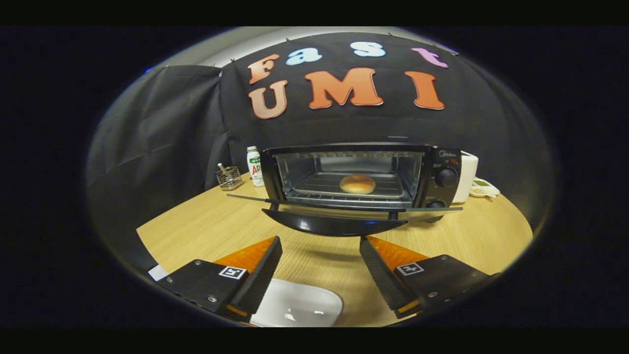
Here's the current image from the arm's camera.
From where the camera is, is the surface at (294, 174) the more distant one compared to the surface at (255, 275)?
yes
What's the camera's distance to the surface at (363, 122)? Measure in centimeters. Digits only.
70.5
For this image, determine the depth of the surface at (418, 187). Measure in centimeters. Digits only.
22.3
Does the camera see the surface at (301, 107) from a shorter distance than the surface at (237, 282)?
no
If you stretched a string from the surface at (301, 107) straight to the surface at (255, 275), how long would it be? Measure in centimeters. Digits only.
87.1
